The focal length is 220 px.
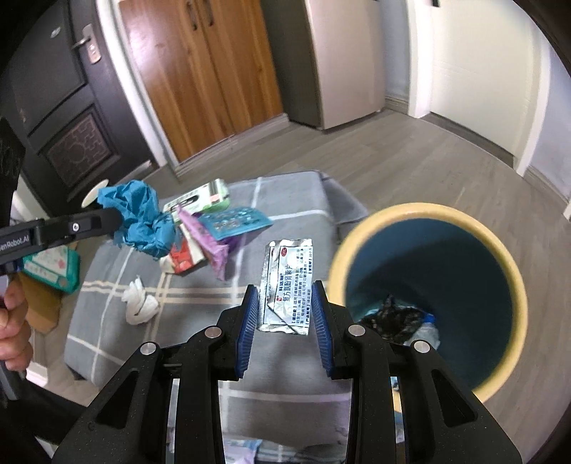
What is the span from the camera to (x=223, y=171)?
898 mm

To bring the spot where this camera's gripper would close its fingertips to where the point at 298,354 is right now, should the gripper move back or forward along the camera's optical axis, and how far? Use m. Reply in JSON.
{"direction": "forward", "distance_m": 0.069}

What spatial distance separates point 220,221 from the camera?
29.2 cm

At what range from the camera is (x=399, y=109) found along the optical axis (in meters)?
1.085

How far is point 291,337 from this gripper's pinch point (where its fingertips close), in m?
0.108

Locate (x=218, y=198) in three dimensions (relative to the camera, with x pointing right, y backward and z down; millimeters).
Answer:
(-117, -364, -65)

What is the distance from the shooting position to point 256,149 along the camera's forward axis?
971mm

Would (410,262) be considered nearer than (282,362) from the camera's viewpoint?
No

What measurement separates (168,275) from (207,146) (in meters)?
0.775

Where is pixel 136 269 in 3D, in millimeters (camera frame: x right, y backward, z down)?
(-264, -319, 59)

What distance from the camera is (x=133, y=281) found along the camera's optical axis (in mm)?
302

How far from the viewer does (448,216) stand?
0.238 metres

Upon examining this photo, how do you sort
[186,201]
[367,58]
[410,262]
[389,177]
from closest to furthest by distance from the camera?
[410,262] → [186,201] → [389,177] → [367,58]

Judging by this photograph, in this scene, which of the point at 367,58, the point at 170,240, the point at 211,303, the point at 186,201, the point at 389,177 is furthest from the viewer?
the point at 367,58

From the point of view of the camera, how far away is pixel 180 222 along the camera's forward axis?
0.350 metres

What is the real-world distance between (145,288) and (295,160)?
0.734 m

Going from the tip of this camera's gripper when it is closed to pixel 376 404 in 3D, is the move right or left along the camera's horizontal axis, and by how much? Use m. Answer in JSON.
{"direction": "right", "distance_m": 0.024}

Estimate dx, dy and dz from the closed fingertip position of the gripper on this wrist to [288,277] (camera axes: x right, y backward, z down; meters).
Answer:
(0.001, 0.004, -0.013)

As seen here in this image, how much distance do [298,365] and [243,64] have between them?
1049 millimetres

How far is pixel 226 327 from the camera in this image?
82 millimetres

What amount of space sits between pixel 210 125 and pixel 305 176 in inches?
27.48

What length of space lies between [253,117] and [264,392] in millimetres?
1061

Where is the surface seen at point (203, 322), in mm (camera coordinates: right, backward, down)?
(-100, -241, 105)

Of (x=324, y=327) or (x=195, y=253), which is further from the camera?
(x=195, y=253)

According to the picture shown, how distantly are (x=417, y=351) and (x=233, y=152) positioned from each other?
1080 mm

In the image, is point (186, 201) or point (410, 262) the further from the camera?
point (186, 201)

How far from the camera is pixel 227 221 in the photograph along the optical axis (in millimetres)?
296
